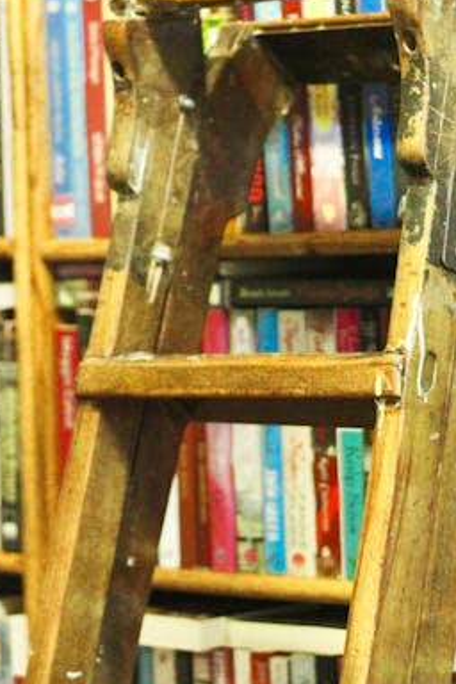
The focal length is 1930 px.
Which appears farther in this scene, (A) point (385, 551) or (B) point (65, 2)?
(B) point (65, 2)

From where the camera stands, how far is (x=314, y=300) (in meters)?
1.85

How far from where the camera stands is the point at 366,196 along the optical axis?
5.96ft

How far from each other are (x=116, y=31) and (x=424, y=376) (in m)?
0.40

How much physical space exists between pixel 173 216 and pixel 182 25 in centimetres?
16

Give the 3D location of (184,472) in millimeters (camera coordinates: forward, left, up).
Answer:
(1938, 44, -131)

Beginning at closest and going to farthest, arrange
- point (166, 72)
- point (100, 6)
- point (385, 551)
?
point (385, 551) → point (166, 72) → point (100, 6)

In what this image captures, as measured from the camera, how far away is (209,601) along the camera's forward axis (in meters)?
2.05

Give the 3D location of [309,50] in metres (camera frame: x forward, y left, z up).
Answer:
(1.71, -0.07, 0.26)

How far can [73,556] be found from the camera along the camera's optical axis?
1.55m

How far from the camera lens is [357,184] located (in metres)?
1.82

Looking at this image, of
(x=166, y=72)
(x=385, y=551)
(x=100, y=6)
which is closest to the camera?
(x=385, y=551)

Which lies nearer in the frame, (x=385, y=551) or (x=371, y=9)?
(x=385, y=551)

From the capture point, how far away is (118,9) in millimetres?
1607

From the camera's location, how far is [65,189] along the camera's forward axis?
2.01 m

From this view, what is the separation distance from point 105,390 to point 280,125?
0.42m

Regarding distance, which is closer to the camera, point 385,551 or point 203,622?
point 385,551

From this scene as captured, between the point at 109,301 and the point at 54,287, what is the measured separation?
0.45 meters

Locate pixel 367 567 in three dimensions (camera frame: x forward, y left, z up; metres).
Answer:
(1.39, -0.10, -0.16)

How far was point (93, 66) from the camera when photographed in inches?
78.2

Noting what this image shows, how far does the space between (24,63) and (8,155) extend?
0.33 ft

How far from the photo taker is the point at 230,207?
170 cm

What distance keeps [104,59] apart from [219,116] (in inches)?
12.9
